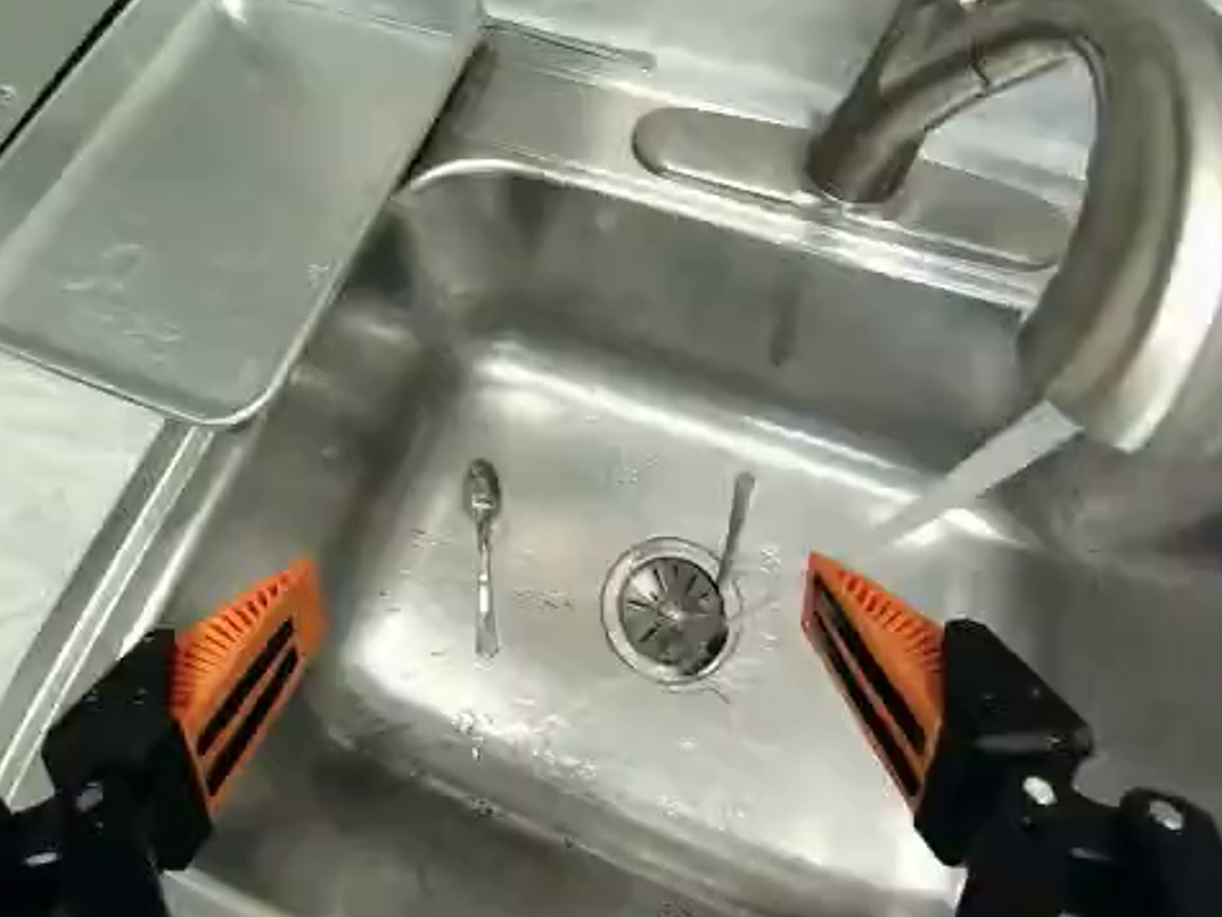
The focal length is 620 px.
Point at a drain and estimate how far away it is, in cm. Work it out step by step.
Location: (668, 612)
Edges: (637, 549), (700, 675)
Apparent span = √((700 - 637)² + (675 - 549)²) = 141 px
Physical span ≈ 11.0 cm
Depth = focal length × physical span / apparent span = 620 × 11.0 / 141 = 48.4 cm
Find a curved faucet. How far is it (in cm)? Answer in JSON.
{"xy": [1200, 175], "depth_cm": 13.2}
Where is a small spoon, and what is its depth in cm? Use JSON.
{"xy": [486, 535], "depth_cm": 52.1}
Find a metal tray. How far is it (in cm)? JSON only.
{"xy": [204, 175], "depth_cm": 38.6}
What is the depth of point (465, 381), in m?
0.53
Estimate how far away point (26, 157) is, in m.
0.37
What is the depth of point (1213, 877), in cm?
8.9
